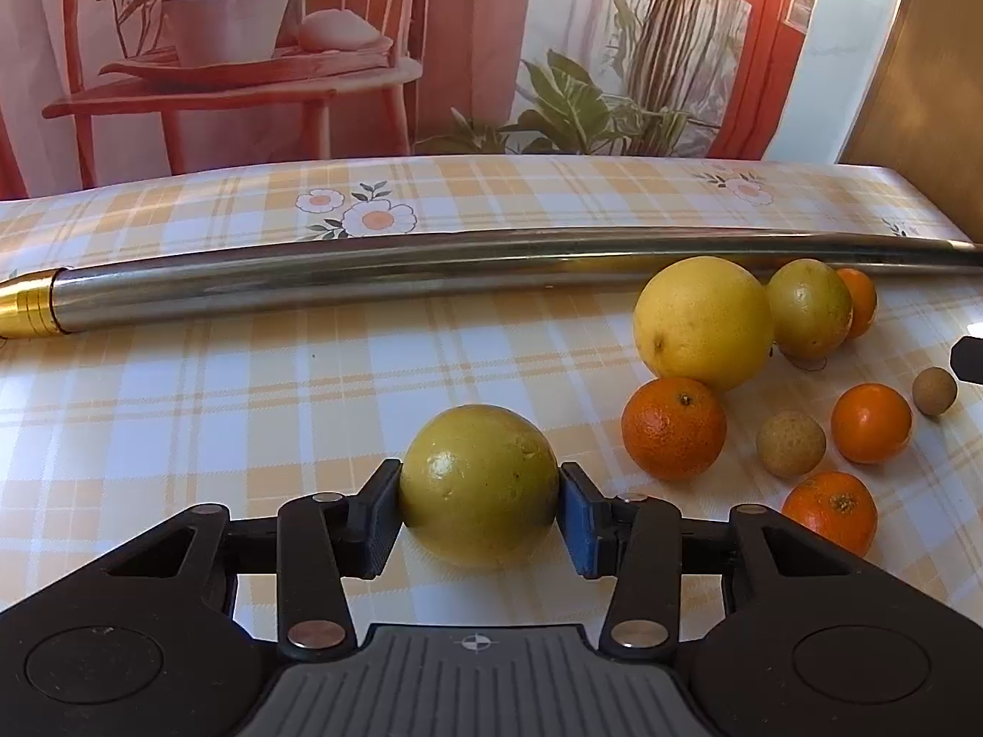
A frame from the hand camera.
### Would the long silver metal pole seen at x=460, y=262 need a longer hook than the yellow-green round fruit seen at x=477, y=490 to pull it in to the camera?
yes

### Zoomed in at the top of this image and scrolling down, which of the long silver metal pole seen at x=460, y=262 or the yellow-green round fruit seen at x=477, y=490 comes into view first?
the long silver metal pole

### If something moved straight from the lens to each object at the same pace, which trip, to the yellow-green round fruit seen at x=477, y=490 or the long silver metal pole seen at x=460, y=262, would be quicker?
the yellow-green round fruit

